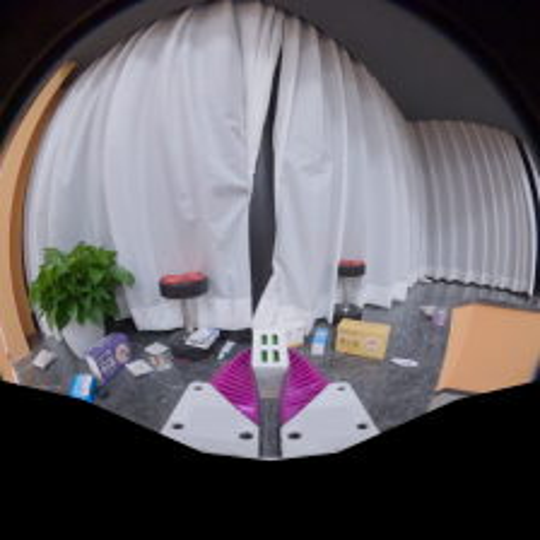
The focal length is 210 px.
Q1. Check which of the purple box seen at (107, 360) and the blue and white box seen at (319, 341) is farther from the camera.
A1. I think the blue and white box.

